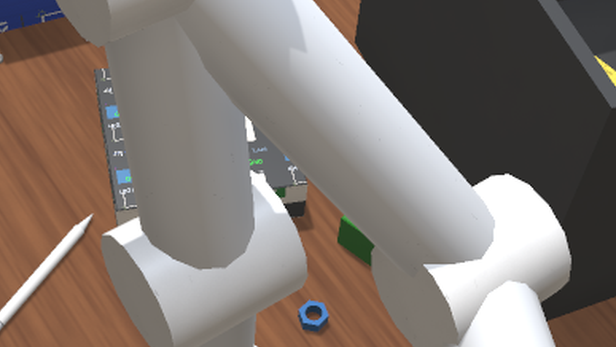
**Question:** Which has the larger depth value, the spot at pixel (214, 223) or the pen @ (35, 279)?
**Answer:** The pen @ (35, 279).

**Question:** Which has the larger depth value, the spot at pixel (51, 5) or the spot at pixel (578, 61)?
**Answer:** The spot at pixel (51, 5).

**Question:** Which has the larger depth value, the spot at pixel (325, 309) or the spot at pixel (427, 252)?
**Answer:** The spot at pixel (325, 309).

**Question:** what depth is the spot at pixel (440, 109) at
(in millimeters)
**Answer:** Roughly 728 millimetres.

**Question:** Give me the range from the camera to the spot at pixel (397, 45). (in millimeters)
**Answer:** Roughly 769 millimetres.

